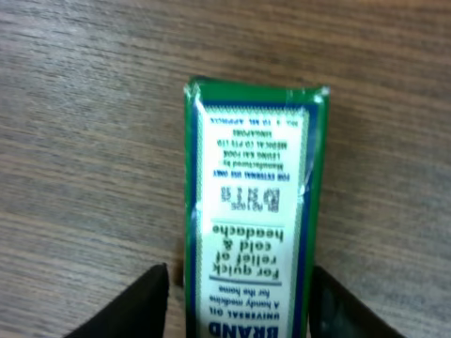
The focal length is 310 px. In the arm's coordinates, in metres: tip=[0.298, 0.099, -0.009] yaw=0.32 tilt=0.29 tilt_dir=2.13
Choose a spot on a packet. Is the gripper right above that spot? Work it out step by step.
Packet: pixel (256, 125)
Where the gripper would land: (237, 279)
Error right in the image ≈ 0.005 m
Error up in the image ≈ 0.048 m
Image right, in the arm's axes = (cos(yaw), sin(yaw)) = (cos(0.32), sin(0.32)) = (0.949, 0.315)
Image up, in the arm's axes = (-sin(yaw), cos(yaw)) = (-0.315, 0.949)
Move = error right * image right + error up * image up = 0.005 * (0.949, 0.315) + 0.048 * (-0.315, 0.949) = (-0.010, 0.047) m
New position = tip + move = (0.298, 0.099) + (-0.010, 0.047) = (0.288, 0.146) m
Distance to move = sqrt((-0.010)^2 + 0.047^2) = 0.048 m
Lined up (within 0.02 m)? 0.048 >= 0.02, so no
